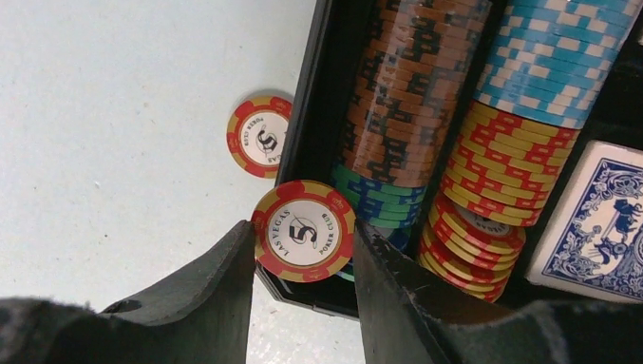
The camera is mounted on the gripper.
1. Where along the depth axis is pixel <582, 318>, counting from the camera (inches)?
Around 1.4 inches.
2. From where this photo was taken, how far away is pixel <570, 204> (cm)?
I'd estimate 16.8 centimeters.
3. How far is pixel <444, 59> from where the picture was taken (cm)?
Close to 13.6 centimeters.
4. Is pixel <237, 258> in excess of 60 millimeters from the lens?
Yes
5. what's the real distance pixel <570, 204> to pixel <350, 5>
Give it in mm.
118 millimeters or so.
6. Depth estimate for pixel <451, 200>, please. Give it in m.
About 0.164 meters.
